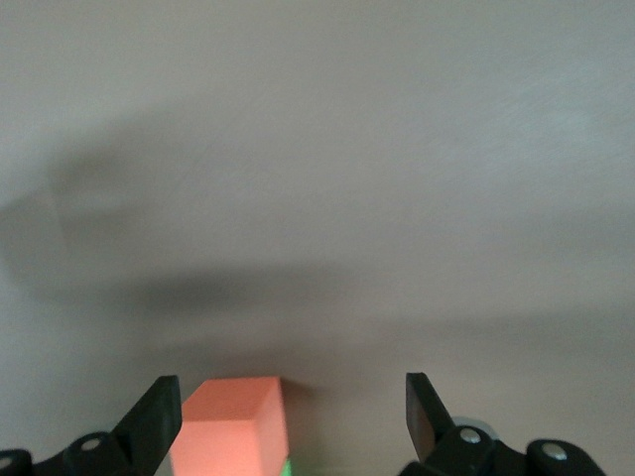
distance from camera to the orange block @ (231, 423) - 228 millimetres.
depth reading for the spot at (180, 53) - 277 millimetres.
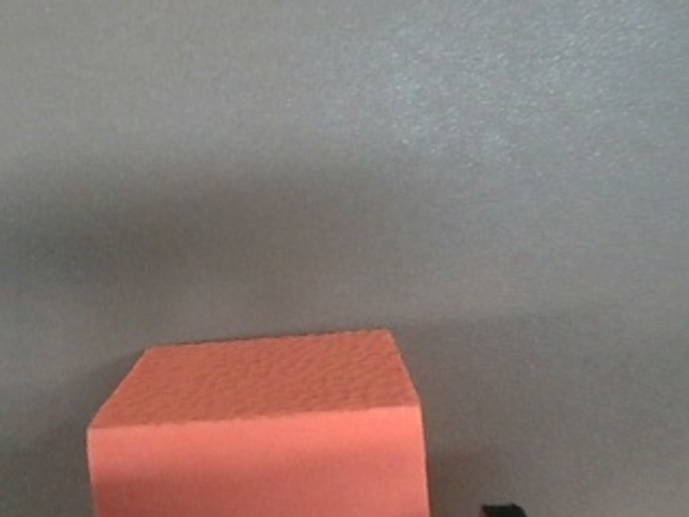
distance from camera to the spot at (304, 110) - 196 millimetres.
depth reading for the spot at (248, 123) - 196 millimetres.
